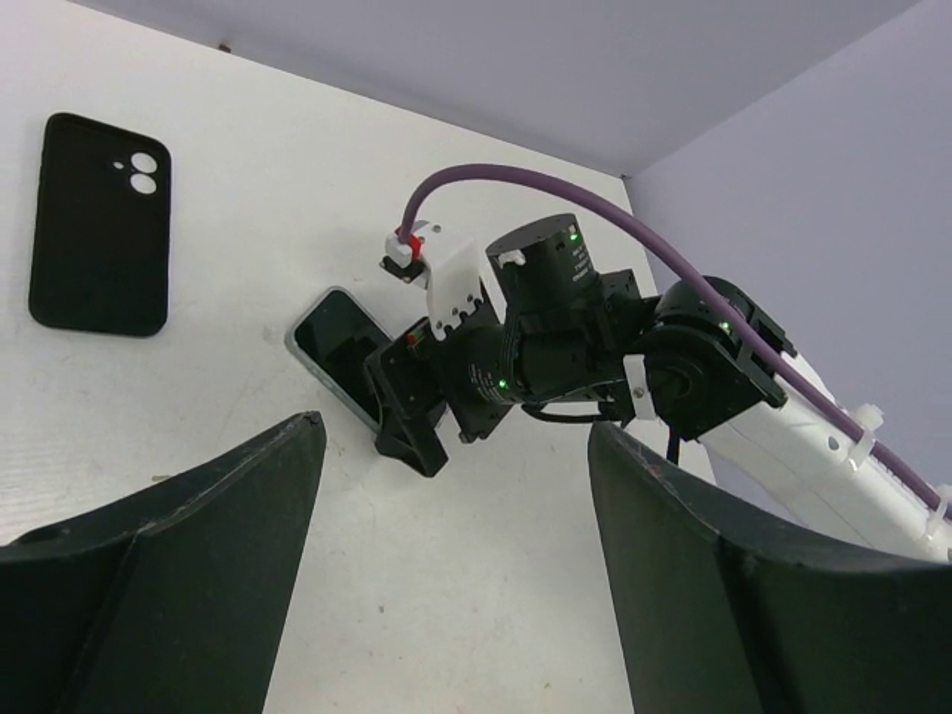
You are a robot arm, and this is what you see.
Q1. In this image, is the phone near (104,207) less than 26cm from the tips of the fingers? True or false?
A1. false

